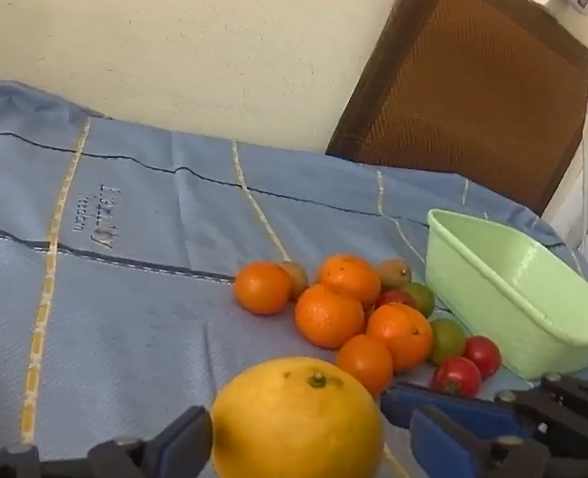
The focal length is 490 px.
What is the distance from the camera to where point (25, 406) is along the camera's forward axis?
0.519 feet

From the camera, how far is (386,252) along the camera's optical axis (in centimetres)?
41.0

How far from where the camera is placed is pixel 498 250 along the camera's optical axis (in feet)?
1.480

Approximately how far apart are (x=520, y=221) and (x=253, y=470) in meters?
0.643

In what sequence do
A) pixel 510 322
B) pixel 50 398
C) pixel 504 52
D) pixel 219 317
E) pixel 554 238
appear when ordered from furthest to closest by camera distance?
1. pixel 554 238
2. pixel 504 52
3. pixel 510 322
4. pixel 219 317
5. pixel 50 398

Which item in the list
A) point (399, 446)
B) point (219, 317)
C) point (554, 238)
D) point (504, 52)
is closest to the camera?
point (399, 446)

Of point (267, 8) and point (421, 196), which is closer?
point (267, 8)

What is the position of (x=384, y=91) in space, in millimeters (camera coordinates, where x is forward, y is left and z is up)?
(521, -97, 165)

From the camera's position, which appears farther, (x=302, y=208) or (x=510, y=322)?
(x=302, y=208)

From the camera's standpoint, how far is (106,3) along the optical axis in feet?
1.344

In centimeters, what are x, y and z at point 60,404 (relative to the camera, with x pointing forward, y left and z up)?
(16.7, 9.1, -6.1)

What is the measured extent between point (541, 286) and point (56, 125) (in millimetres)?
493

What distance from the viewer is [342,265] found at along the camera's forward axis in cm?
29.7

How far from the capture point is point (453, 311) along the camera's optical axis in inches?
14.25

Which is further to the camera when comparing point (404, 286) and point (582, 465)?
point (404, 286)

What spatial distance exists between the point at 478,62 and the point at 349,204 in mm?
238

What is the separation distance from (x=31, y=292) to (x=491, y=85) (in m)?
0.539

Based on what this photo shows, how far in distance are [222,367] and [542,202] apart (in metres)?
0.639

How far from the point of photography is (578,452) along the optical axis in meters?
0.123

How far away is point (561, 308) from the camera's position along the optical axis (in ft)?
1.367

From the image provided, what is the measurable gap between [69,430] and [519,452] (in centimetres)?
15.1

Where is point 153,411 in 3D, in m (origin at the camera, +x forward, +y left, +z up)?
(0.182, 0.057, -0.068)

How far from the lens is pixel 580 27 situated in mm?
547
